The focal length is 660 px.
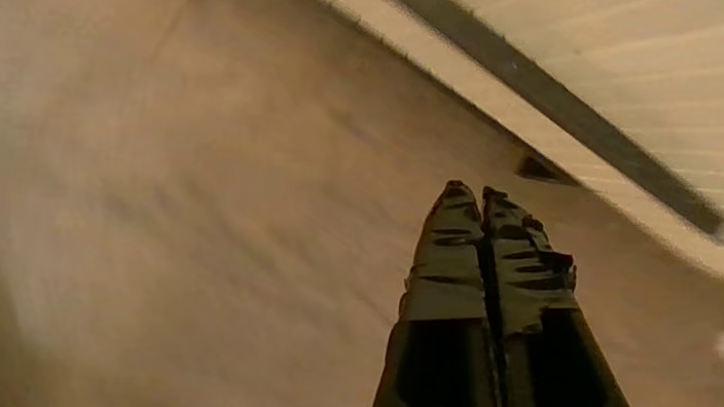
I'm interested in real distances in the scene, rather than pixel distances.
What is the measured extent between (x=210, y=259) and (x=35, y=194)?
14.1cm

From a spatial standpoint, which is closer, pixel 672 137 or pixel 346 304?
pixel 672 137

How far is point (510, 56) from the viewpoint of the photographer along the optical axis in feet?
1.11

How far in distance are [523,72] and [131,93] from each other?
337mm

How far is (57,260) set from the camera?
54.2cm

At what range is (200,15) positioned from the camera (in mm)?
558

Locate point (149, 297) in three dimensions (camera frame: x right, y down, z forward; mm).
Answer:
(-175, 79, 562)

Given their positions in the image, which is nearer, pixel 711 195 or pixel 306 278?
pixel 711 195

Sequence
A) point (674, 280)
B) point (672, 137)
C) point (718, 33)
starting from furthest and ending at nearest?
point (674, 280)
point (672, 137)
point (718, 33)

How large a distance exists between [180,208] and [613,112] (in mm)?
362

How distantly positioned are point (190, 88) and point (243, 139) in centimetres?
5.7

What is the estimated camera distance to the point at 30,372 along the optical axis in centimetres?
54.2

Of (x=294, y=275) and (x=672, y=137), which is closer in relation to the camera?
(x=672, y=137)

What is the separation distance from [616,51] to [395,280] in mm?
366

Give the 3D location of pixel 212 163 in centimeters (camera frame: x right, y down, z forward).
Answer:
(-12.3, -3.2, 56.8)

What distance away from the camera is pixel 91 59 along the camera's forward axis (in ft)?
1.77

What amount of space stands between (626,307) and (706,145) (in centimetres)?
40.7

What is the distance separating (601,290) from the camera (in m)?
0.68

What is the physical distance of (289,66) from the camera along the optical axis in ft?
1.90

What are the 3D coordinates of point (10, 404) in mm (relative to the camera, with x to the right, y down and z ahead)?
(-278, 161, 539)

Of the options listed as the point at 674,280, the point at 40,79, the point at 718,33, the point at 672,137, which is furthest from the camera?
the point at 674,280

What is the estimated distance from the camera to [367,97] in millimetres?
597

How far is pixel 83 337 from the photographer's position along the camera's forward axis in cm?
55.1
